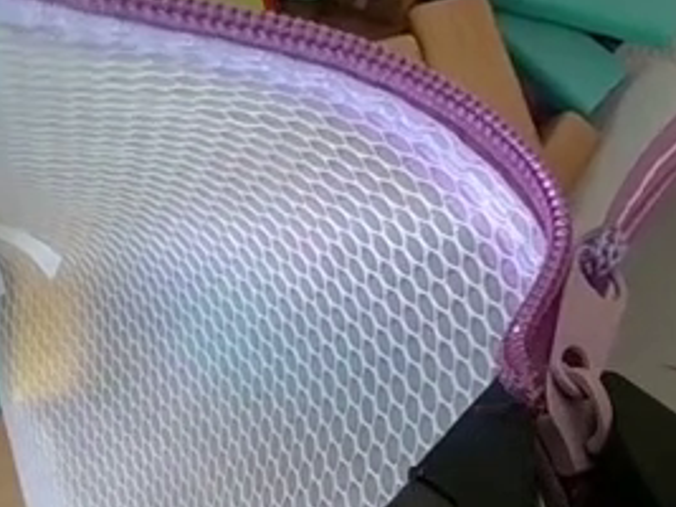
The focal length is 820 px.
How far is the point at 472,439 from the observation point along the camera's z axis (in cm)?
8.1

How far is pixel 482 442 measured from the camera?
0.080 meters

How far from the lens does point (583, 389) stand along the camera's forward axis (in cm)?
9.4

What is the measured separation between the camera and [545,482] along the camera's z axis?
0.290 ft

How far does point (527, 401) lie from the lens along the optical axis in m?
0.093

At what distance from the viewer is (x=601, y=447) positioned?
0.267ft

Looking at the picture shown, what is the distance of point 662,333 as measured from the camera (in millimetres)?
271

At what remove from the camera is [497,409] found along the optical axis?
91 millimetres

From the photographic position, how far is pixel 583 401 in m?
0.091
